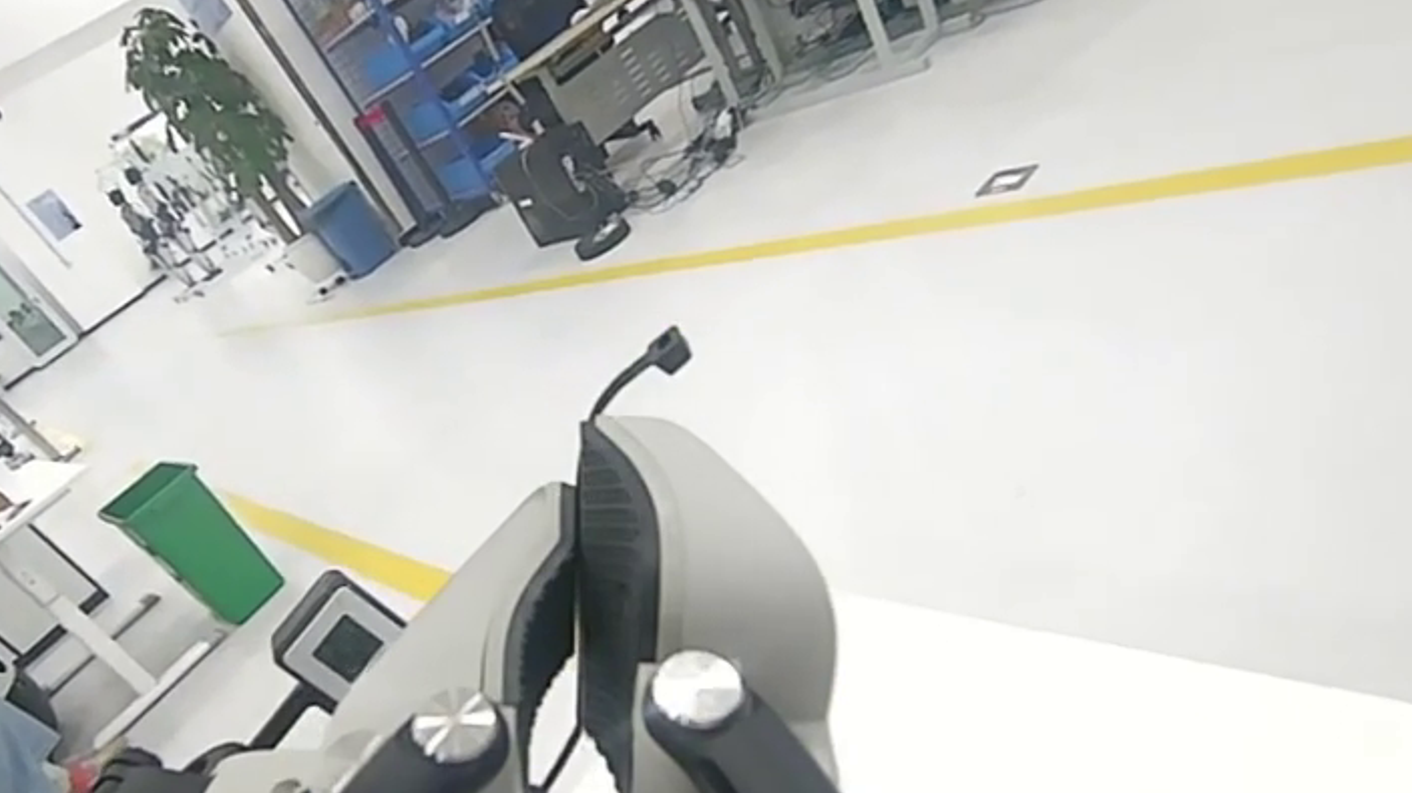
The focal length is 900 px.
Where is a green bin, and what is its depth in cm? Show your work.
Location: (169, 510)
Edge pixels: (137, 480), (262, 605)
Apparent size = sqrt((262 - 137)^2 + (605 - 480)^2) = 177 px
True size ≈ 49.1 cm
Distance from the camera = focal length * true size / apparent size = 900 * 49.1 / 177 = 249.7 cm
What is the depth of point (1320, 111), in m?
1.833
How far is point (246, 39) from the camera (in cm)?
523.9
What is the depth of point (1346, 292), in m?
1.433
